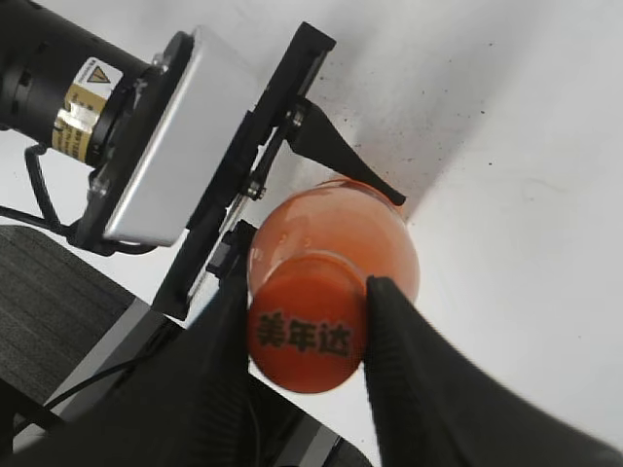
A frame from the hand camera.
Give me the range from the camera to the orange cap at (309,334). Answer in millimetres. 109 millimetres
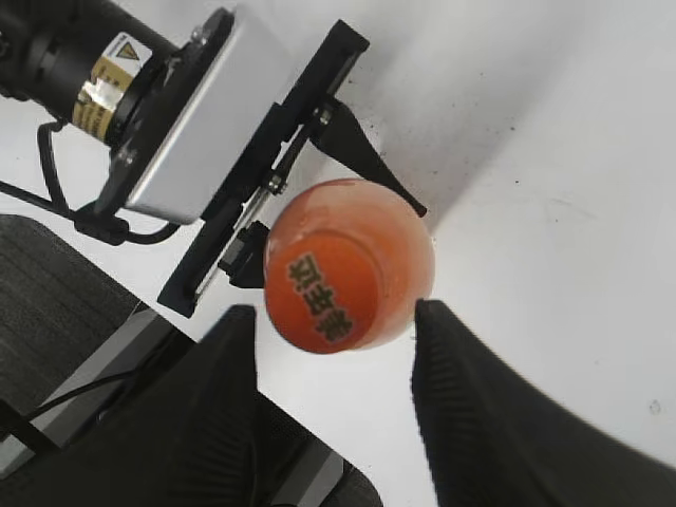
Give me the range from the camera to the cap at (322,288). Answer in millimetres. 124 millimetres
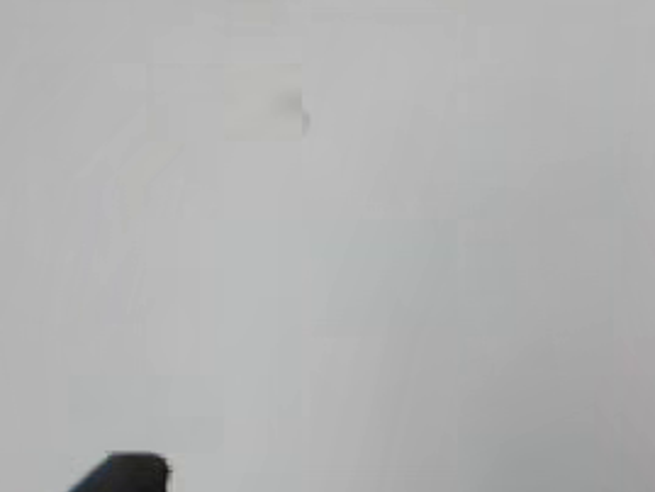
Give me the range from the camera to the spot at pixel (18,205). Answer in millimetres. 388 millimetres
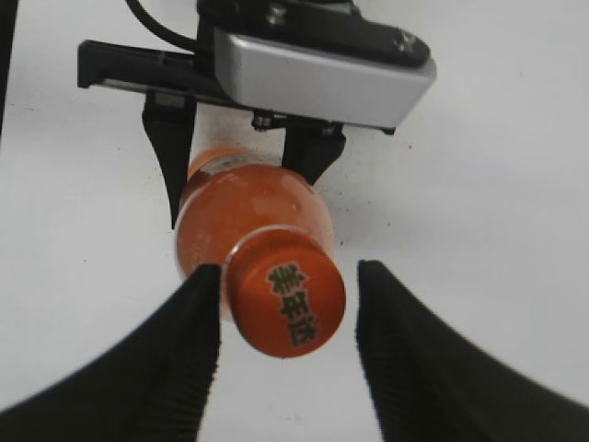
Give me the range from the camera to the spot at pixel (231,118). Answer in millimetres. 340 millimetres
